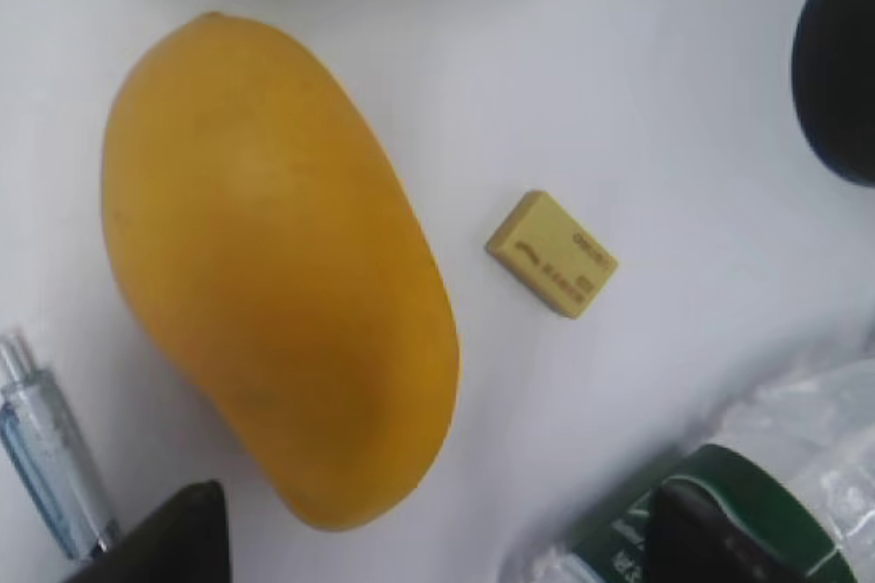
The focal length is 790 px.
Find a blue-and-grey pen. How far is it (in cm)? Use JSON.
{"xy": [39, 432], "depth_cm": 19.1}
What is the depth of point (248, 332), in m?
0.158
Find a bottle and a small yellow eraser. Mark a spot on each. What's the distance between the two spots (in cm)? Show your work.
Bottle: pixel (816, 464), depth ≈ 21.6 cm
Small yellow eraser: pixel (540, 245), depth ≈ 21.7 cm
Difference in the image plane ≈ 9.5 cm
Depth difference = 21.7 − 21.6 = 0.1 cm
Total distance = √(difference in the image plane² + depth difference²) = √(9.5² + 0.1²) = 9.5 cm
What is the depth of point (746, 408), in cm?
25.8
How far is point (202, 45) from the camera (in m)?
0.156
